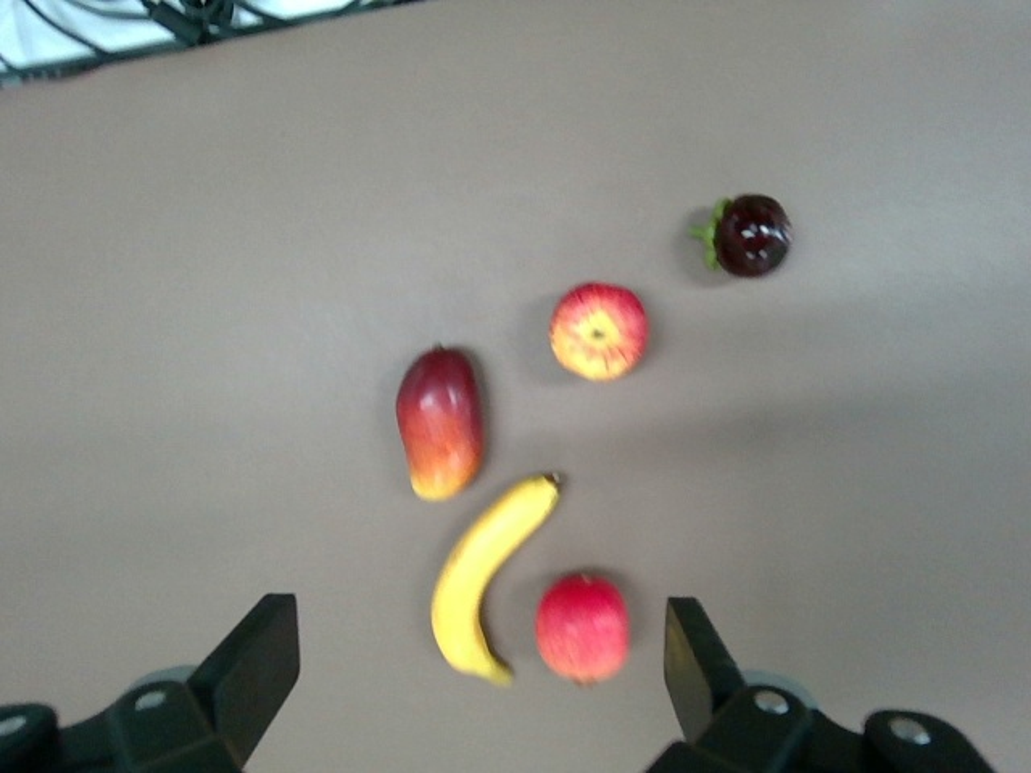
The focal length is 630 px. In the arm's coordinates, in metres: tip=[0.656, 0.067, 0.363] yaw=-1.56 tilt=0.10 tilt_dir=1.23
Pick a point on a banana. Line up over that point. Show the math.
Banana: at (527, 503)
Where the gripper would land: (548, 442)
Offset right in the picture ≈ -0.015 m
Offset up in the picture ≈ -0.045 m
Picture right, in the arm's axes = (cos(yaw), sin(yaw)) = (cos(-1.56), sin(-1.56)) = (0.011, -1.000)
Picture up, in the arm's axes = (-sin(yaw), cos(yaw)) = (1.000, 0.011)
Move = offset right × picture right + offset up × picture up = -0.015 × (0.011, -1.000) + (-0.045) × (1.000, 0.011) = (-0.045, 0.015) m
Goal = tip + move = (0.656, 0.067) + (-0.045, 0.015) = (0.611, 0.082) m
Length of the move = √((-0.045)² + 0.015²) = 0.047 m
Lined up before the move (within 0.02 m)? 0.047 ≥ 0.02, so no
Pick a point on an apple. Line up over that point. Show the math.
Apple: at (600, 321)
Where the gripper would land: (548, 442)
Offset right in the picture ≈ 0.043 m
Offset up in the picture ≈ 0.097 m
Picture right, in the arm's axes = (cos(yaw), sin(yaw)) = (cos(-1.56), sin(-1.56)) = (0.011, -1.000)
Picture up, in the arm's axes = (-sin(yaw), cos(yaw)) = (1.000, 0.011)
Move = offset right × picture right + offset up × picture up = 0.043 × (0.011, -1.000) + 0.097 × (1.000, 0.011) = (0.097, -0.042) m
Goal = tip + move = (0.656, 0.067) + (0.097, -0.042) = (0.753, 0.025) m
Length of the move = √(0.097² + (-0.042)²) = 0.106 m
Lined up before the move (within 0.02 m)? 0.106 ≥ 0.02, so no
